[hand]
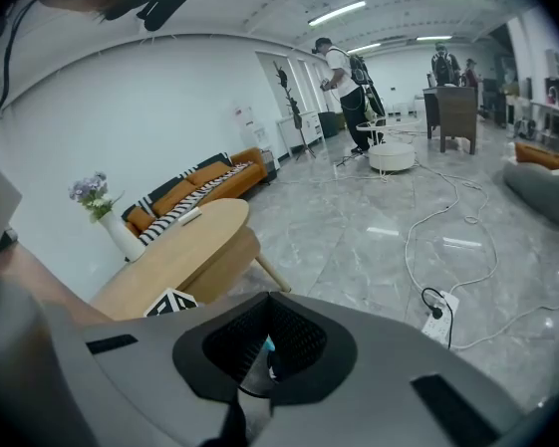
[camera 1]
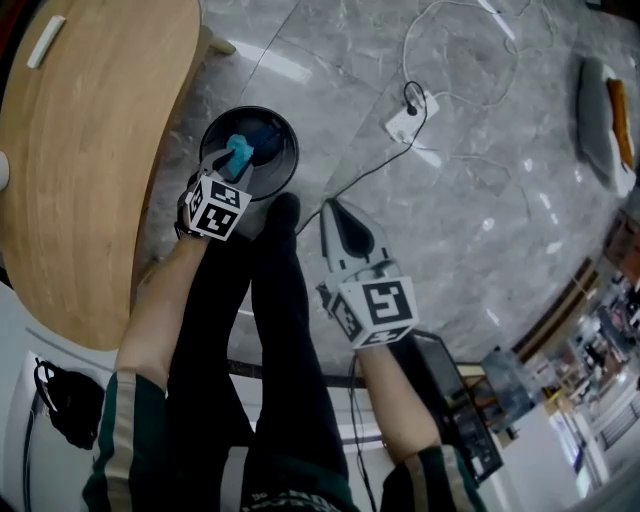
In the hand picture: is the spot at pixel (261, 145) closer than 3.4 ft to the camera no
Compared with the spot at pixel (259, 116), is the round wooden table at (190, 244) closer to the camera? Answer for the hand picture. yes
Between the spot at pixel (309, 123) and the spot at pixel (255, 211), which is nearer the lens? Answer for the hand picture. the spot at pixel (255, 211)
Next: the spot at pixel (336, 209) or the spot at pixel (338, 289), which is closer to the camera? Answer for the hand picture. the spot at pixel (338, 289)
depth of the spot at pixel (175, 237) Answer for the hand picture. around 1.7 ft
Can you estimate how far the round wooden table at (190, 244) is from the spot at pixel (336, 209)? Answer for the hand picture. around 3.1 ft
